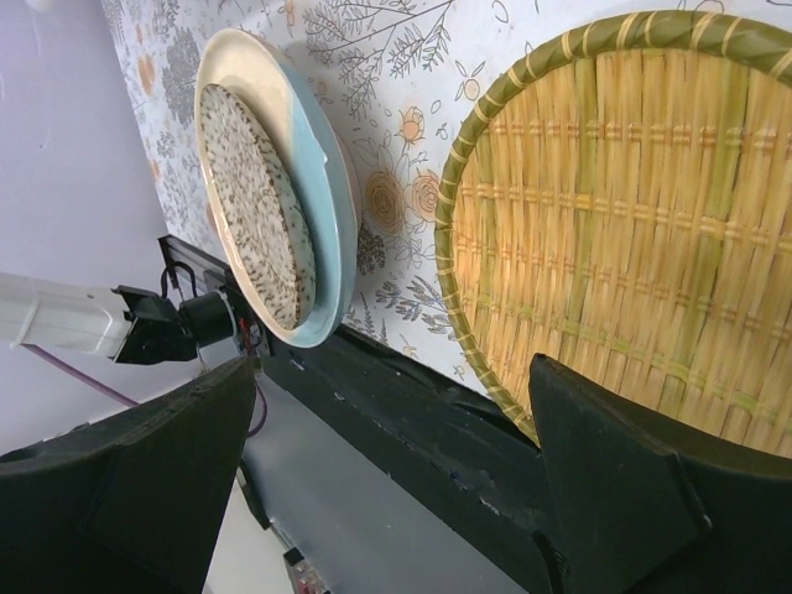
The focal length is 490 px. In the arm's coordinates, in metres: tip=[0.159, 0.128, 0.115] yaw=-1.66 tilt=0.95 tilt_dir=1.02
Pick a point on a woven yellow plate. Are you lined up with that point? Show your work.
Woven yellow plate: at (614, 232)
Going straight down, the gripper lands at: (574, 279)
Offset right in the picture ≈ 0.013 m
Offset up in the picture ≈ 0.024 m
Picture right, in the arm's axes = (cos(yaw), sin(yaw)) = (cos(-1.66), sin(-1.66)) = (-0.089, -0.996)
Picture up, in the arm's axes = (-sin(yaw), cos(yaw)) = (0.996, -0.089)
Move = offset right · picture right + offset up · picture up = 0.013 · (-0.089, -0.996) + 0.024 · (0.996, -0.089) = (0.023, -0.015) m
Goal = tip + move = (0.159, 0.128) + (0.023, -0.015) = (0.182, 0.113) m
Distance to move = √(0.023² + (-0.015)²) = 0.027 m
Lined up (within 0.02 m)? 0.027 ≥ 0.02, so no
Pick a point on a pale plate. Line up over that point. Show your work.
Pale plate: at (238, 61)
Going straight down, the gripper lands at: (574, 279)
Offset right in the picture ≈ -0.221 m
Offset up in the picture ≈ 0.077 m
Picture right, in the arm's axes = (cos(yaw), sin(yaw)) = (cos(-1.66), sin(-1.66)) = (-0.089, -0.996)
Picture up, in the arm's axes = (-sin(yaw), cos(yaw)) = (0.996, -0.089)
Move = offset right · picture right + offset up · picture up = -0.221 · (-0.089, -0.996) + 0.077 · (0.996, -0.089) = (0.096, 0.213) m
Goal = tip + move = (0.159, 0.128) + (0.096, 0.213) = (0.255, 0.341) m
Distance to move = √(0.096² + 0.213²) = 0.234 m
Already lined up (within 0.02 m)? 0.234 ≥ 0.02, so no
